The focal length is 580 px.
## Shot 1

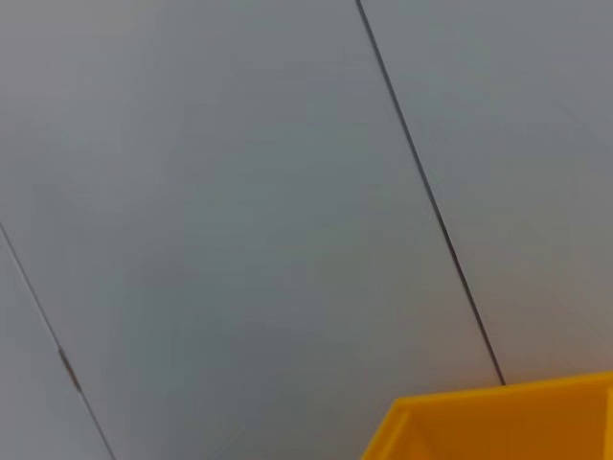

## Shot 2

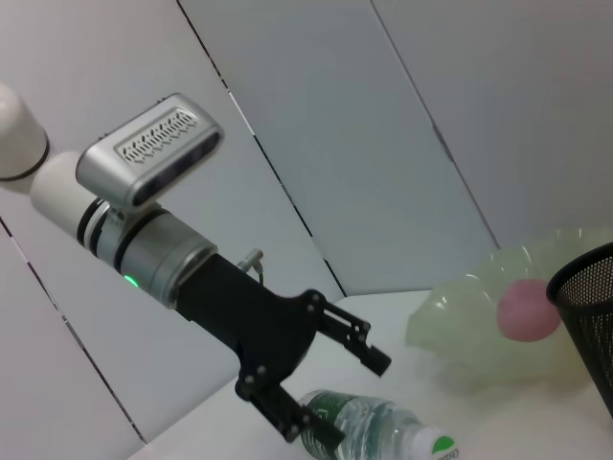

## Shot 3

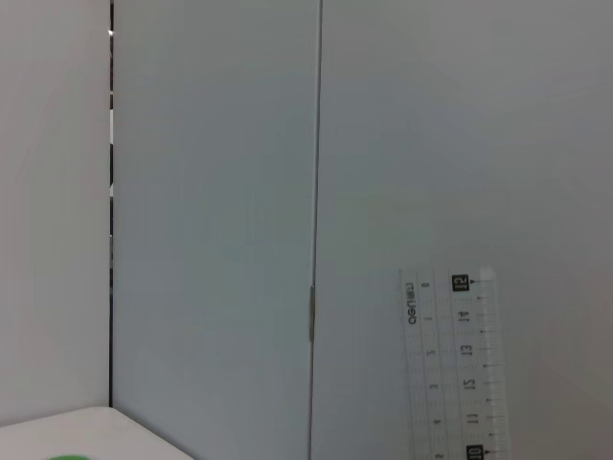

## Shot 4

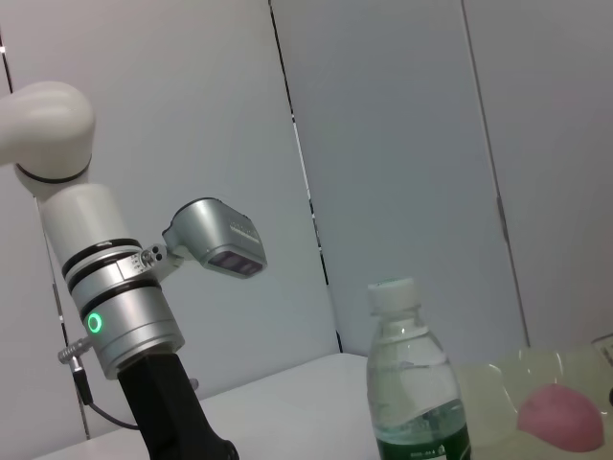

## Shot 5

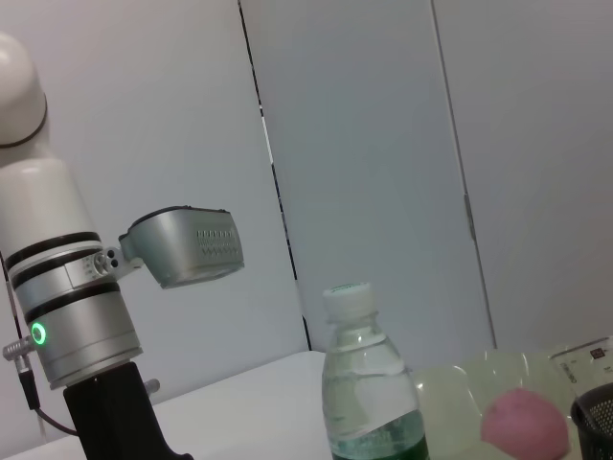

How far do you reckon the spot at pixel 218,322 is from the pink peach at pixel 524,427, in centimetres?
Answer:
About 53.7 centimetres
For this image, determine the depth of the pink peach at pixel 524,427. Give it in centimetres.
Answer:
About 44.2 centimetres
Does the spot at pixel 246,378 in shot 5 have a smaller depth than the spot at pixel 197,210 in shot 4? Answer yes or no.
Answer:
No
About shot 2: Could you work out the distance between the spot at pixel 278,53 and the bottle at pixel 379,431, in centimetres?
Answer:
About 55.8 centimetres
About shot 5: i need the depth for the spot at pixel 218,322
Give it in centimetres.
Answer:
About 88.6 centimetres
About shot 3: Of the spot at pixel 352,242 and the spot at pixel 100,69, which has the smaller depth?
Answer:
The spot at pixel 352,242
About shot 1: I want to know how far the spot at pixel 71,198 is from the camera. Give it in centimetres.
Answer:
About 49.4 centimetres
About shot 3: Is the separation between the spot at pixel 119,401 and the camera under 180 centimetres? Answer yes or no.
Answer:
Yes
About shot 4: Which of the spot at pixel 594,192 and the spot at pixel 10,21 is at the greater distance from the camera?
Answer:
The spot at pixel 10,21
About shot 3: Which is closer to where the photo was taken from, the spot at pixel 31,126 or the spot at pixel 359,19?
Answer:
The spot at pixel 359,19
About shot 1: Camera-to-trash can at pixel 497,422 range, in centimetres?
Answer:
About 34.6 centimetres
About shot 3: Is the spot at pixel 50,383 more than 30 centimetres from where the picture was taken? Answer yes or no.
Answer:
Yes
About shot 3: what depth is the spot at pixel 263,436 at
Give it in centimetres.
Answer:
About 54.4 centimetres
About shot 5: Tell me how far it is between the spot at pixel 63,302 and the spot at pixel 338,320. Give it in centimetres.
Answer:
About 17.1 centimetres
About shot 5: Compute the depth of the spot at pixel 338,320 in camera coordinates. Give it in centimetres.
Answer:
About 35.2 centimetres
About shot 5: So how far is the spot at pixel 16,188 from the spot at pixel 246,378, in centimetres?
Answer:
About 54.8 centimetres
